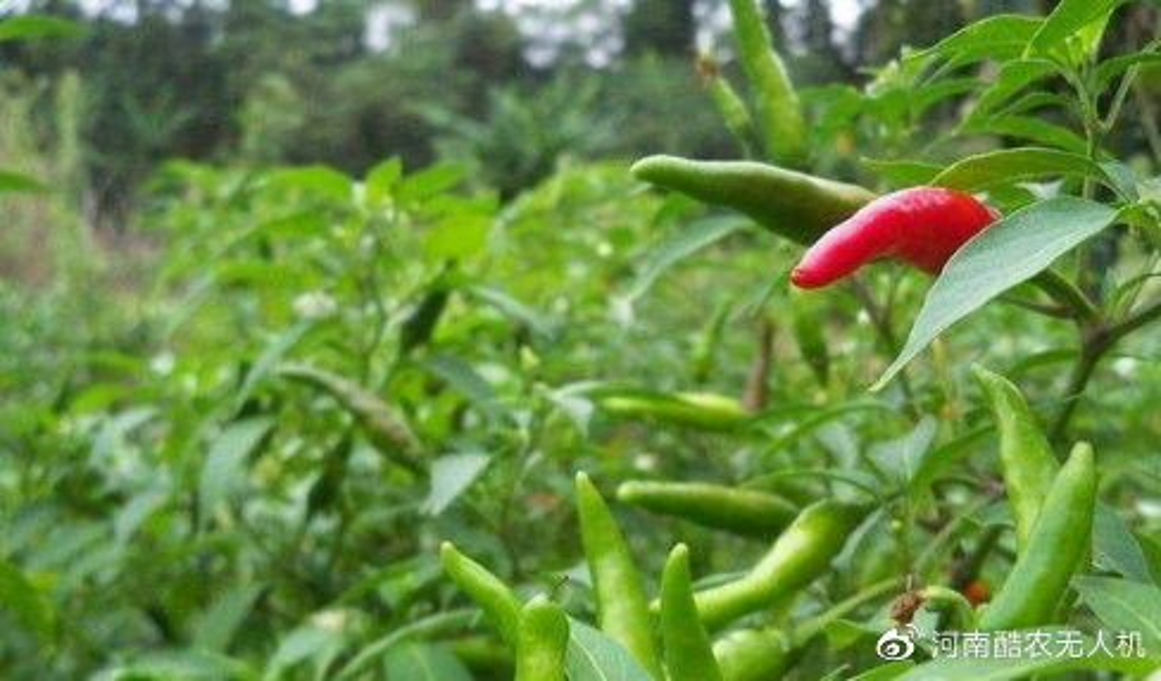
the red chili pepper seen at [895, 234] depth from viewpoint:
43.2cm.
viewer distance to the pepper leaf seen at [1000, 265]:
39.1cm.
measured distance the surface at [807, 563] to the red chili pepper seen at [895, 234]:
9.5cm.
the green chili pepper seen at [760, 194] depth:
45.7cm.
depth at the surface at [914, 222]:
43.4cm.
